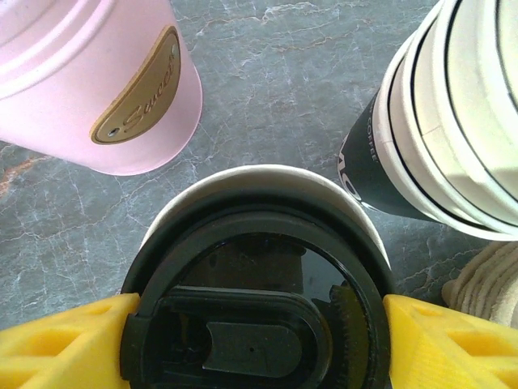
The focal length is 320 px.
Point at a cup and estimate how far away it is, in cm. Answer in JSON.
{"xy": [101, 88], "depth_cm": 10.5}
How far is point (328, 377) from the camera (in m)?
0.085
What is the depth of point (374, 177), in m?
0.145
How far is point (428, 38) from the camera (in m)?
0.091
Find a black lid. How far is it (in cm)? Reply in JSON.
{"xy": [261, 296], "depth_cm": 8.2}
